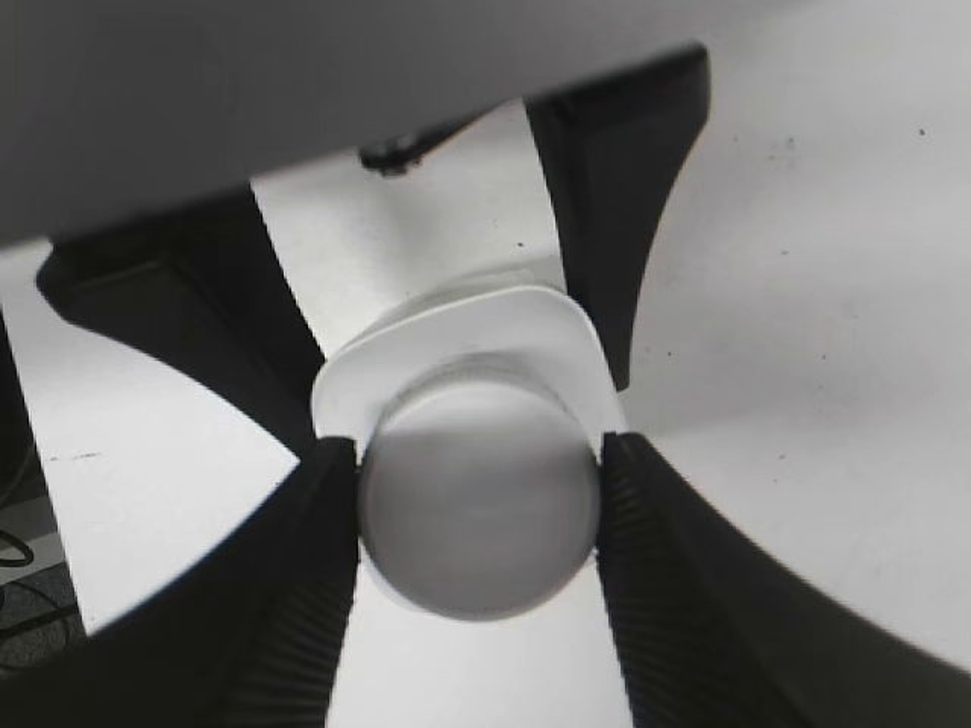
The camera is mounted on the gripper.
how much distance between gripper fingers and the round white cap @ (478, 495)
0.003 meters
